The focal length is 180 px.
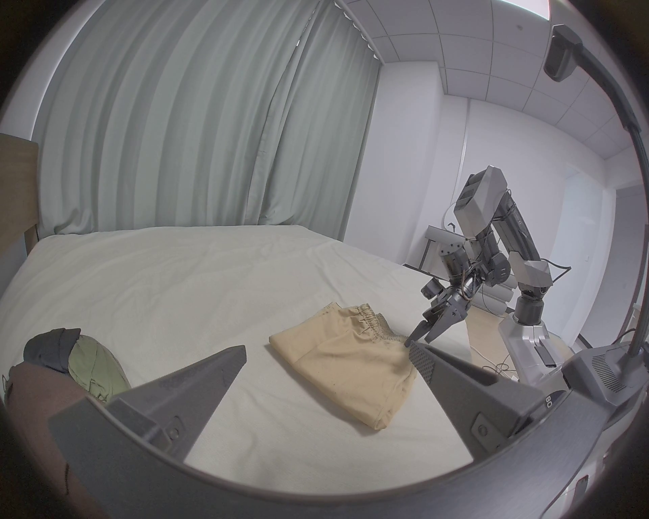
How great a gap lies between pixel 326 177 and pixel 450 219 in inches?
71.31

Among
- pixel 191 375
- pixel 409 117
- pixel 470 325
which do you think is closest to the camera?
pixel 191 375

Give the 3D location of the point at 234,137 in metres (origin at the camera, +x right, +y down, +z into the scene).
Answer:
(-0.592, -0.808, 0.937)

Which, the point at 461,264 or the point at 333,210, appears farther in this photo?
the point at 333,210

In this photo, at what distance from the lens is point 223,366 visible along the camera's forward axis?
0.227 feet

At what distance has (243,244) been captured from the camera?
2.724ft

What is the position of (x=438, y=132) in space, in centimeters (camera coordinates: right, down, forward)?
(167.0, -186.2, 191.8)

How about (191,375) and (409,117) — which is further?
(409,117)

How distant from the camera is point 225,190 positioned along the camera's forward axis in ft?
3.51

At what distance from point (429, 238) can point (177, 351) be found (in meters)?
2.53

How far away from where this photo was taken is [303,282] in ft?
1.94

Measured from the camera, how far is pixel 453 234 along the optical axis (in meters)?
1.89

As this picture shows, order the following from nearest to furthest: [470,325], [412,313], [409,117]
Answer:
1. [412,313]
2. [470,325]
3. [409,117]

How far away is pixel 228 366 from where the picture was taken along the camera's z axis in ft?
0.24

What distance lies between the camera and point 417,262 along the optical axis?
242.9 centimetres

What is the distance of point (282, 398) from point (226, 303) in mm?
268

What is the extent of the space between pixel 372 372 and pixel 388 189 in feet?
6.88

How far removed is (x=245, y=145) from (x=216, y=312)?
1182 mm

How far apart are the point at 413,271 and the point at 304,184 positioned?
1.19 m

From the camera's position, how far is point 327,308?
45.5 cm

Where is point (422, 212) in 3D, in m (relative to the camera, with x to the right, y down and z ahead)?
(1.412, -0.693, 2.298)

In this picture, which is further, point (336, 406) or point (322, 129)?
point (322, 129)

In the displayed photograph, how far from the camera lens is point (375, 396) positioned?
0.22 metres
